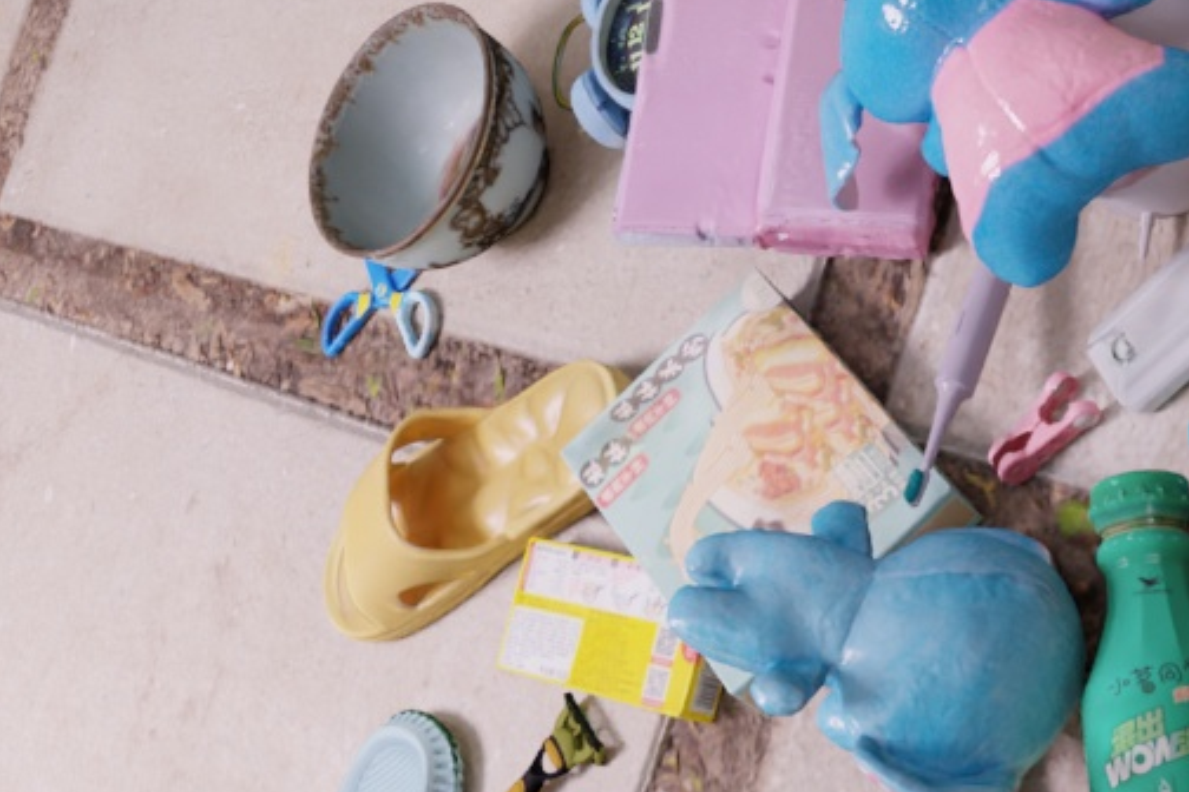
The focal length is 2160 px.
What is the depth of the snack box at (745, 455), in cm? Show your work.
Opposite edges: (750, 277), (971, 524)
True size: about 16.4 cm
Apparent size = sqrt((971 - 750)^2 + (524 - 277)^2) = 331 px
Distance = focal length * true size / apparent size = 2160 * 16.4 / 331 = 107.0 cm
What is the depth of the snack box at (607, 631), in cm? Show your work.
Opposite edges: (505, 628), (718, 682)
True size: about 11.7 cm
Apparent size = sqrt((718 - 505)^2 + (682 - 628)^2) = 220 px
Distance = focal length * true size / apparent size = 2160 * 11.7 / 220 = 114.9 cm
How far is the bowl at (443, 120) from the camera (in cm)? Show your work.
Opposite edges: (428, 3), (428, 270)
True size: about 15.9 cm
Apparent size = 270 - 3 = 267 px
Distance = focal length * true size / apparent size = 2160 * 15.9 / 267 = 128.6 cm
